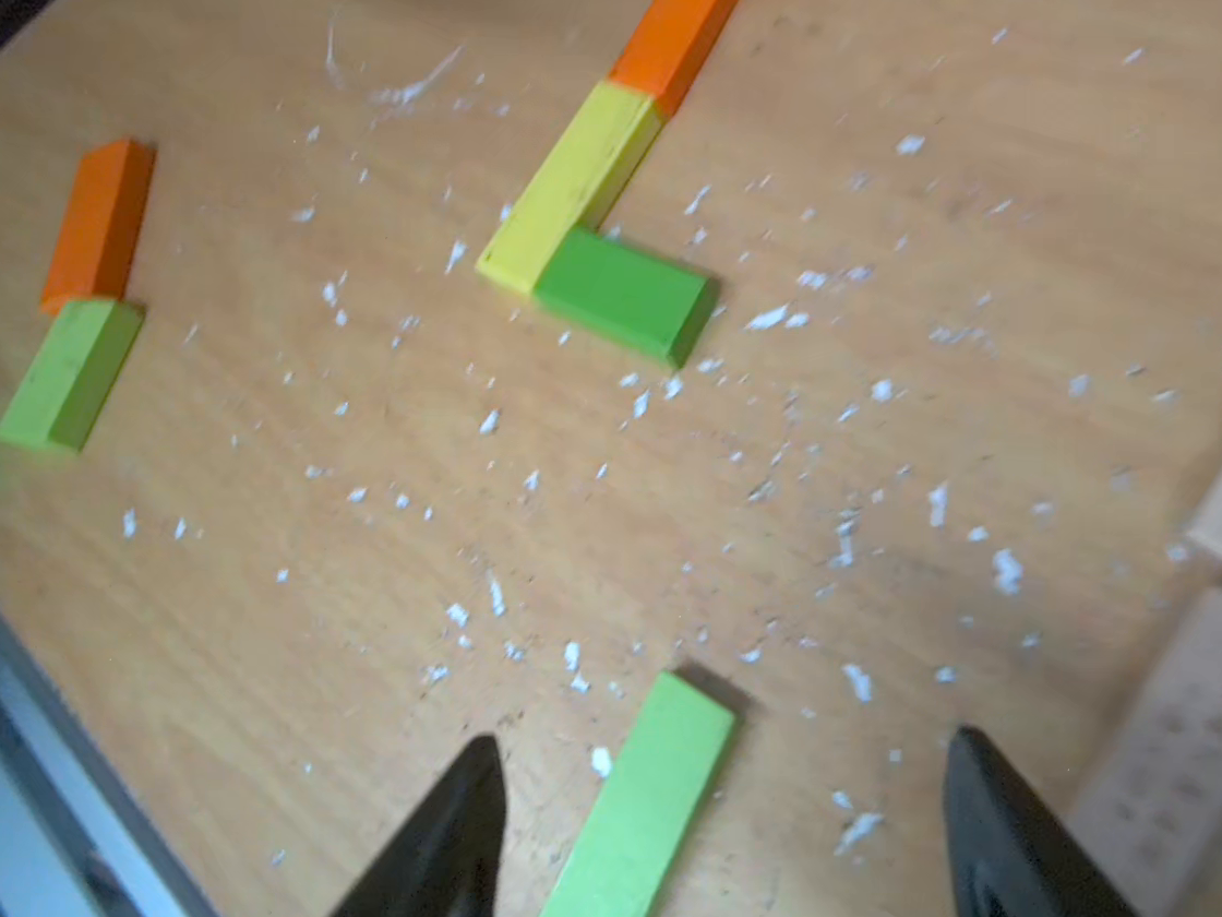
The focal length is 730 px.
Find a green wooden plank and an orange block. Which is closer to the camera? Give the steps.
Green wooden plank: pixel (64, 390), depth ≈ 30.2 cm
Orange block: pixel (100, 230), depth ≈ 33.8 cm
Depths: 30.2 < 33.8
Closer: green wooden plank
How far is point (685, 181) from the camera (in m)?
0.287
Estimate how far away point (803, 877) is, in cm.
18.6
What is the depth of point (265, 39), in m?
0.393
